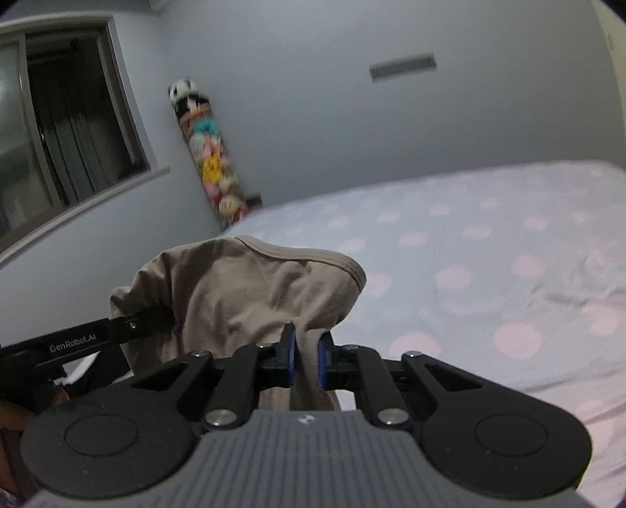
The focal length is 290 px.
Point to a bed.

(489, 273)

